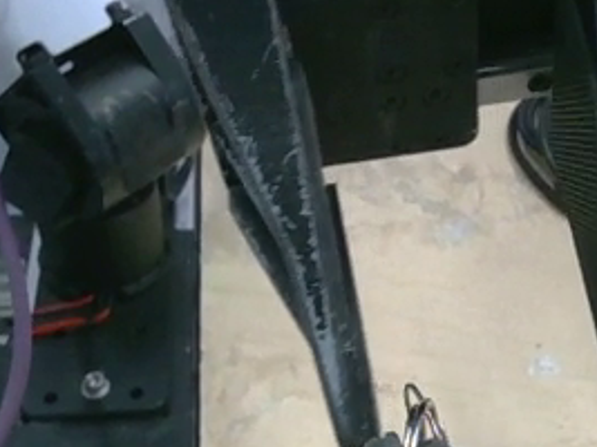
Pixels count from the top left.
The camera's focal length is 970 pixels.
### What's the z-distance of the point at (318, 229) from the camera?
17.5 cm

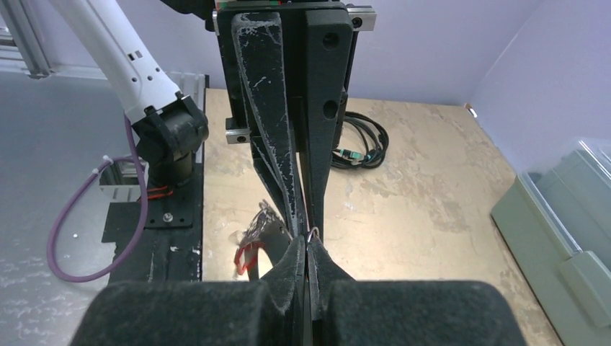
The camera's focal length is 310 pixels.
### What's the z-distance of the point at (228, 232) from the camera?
47.9 cm

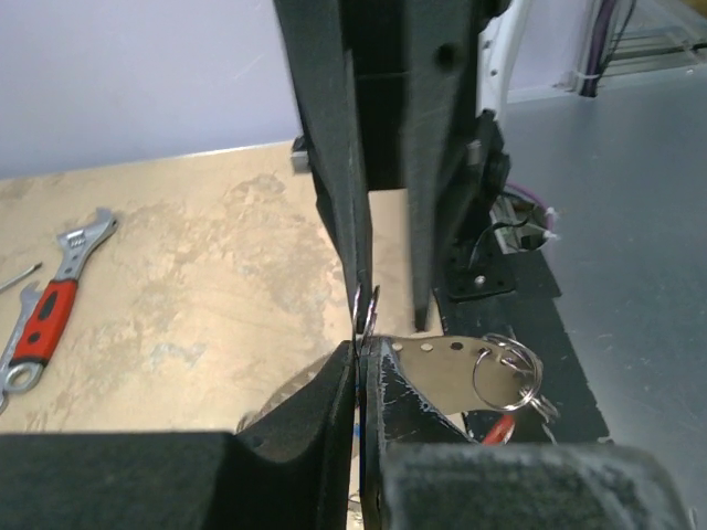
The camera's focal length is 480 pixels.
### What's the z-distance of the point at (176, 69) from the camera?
68.1 cm

